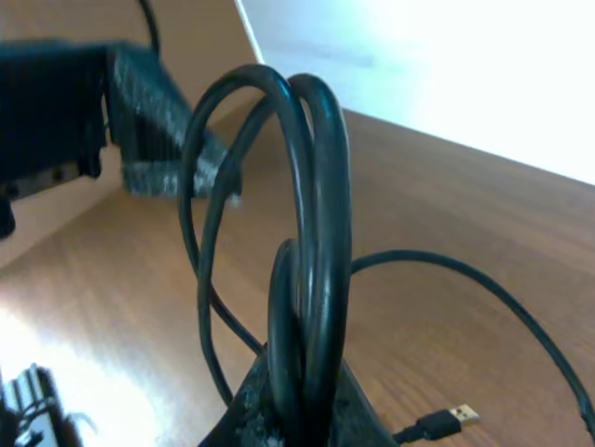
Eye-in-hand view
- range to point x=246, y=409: 0.06 metres
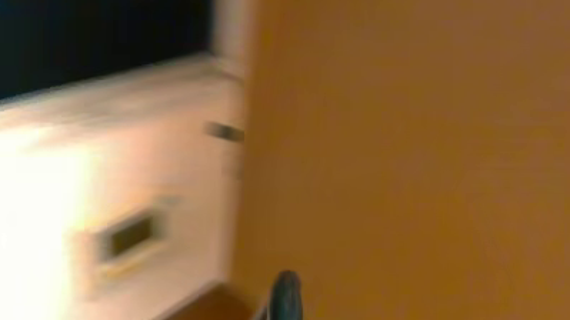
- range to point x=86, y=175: 0.49 metres
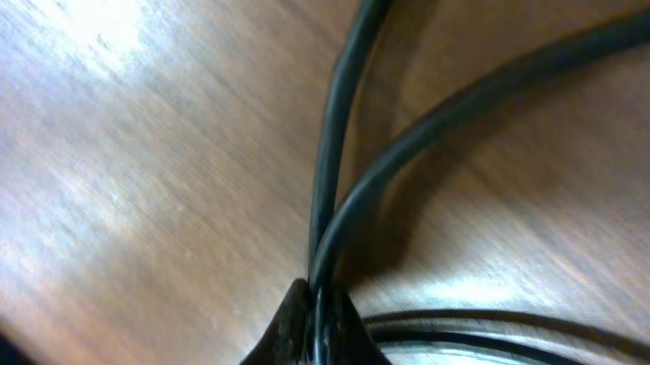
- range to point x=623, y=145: 0.07 metres
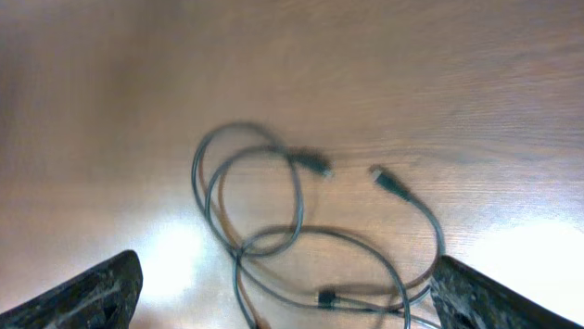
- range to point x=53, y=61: 0.48 metres
